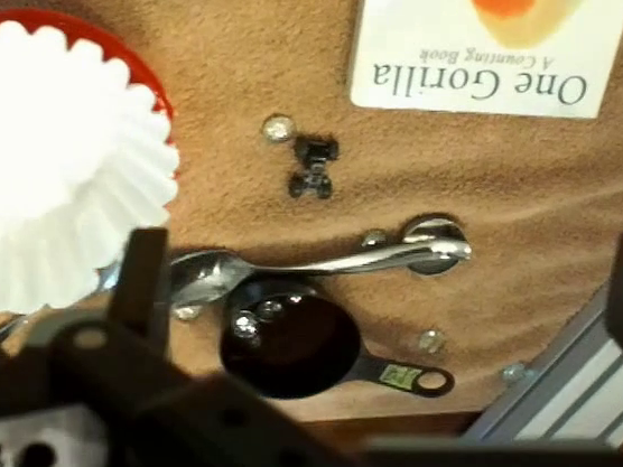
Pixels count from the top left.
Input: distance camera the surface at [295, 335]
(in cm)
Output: 54.9 cm
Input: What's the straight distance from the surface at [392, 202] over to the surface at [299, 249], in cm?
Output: 6.6 cm
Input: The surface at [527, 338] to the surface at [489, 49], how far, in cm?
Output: 22.8 cm
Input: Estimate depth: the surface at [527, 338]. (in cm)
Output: 61.2 cm
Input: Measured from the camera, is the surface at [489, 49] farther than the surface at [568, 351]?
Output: no
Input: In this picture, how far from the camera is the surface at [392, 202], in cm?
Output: 52.4 cm
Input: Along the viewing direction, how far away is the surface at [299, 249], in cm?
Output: 52.9 cm
